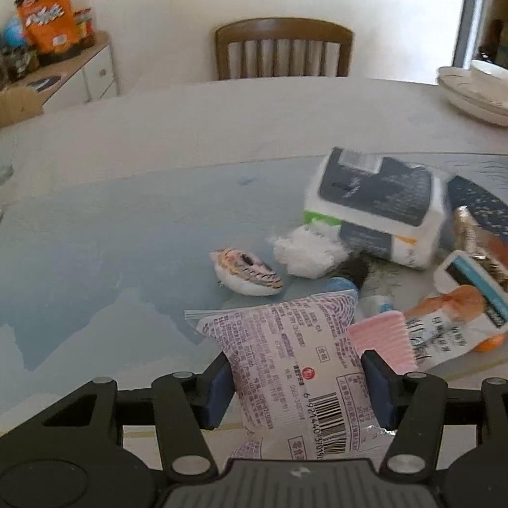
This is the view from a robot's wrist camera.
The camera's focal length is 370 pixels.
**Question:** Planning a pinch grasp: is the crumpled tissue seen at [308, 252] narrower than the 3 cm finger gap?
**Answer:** no

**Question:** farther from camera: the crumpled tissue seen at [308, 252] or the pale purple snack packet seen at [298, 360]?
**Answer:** crumpled tissue

